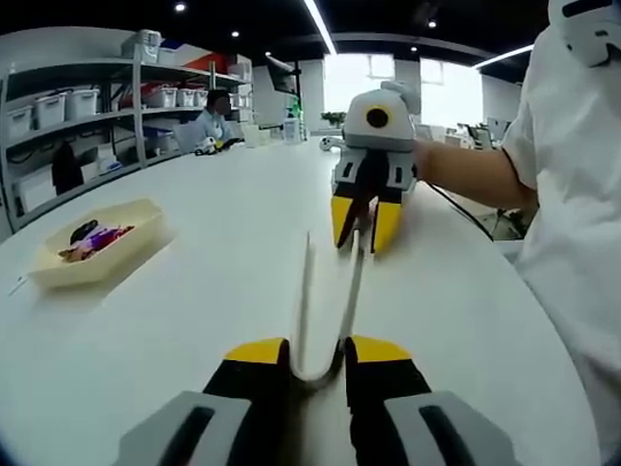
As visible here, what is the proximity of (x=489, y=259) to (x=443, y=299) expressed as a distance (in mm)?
88

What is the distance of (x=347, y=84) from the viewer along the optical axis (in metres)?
4.812

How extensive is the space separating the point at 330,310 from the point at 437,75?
642.3 cm

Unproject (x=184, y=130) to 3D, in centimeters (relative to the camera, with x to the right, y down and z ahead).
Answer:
(-113.6, -91.6, 183.5)

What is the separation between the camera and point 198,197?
1.336 feet

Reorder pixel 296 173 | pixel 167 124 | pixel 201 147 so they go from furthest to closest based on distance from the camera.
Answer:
pixel 167 124 > pixel 201 147 > pixel 296 173

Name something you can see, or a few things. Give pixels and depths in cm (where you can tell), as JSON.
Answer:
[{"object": "table", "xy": [171, 335], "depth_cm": 12.8}, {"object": "shallow beige tray", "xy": [114, 264], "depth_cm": 17.7}, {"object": "food", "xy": [89, 239]}]

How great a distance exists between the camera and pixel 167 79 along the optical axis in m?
2.390

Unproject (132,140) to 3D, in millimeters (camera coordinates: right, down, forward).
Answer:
(-2094, -1073, 2138)

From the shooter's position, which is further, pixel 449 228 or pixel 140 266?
pixel 449 228

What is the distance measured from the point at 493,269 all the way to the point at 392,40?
5.465 m

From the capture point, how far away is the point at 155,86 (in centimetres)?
232.2

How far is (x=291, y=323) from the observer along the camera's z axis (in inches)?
5.45

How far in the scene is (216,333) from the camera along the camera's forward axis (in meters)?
0.133

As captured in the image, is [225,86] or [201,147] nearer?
[201,147]

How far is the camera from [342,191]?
0.229m

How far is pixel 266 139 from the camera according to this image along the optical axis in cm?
126.6

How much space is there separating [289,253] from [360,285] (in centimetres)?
7.5
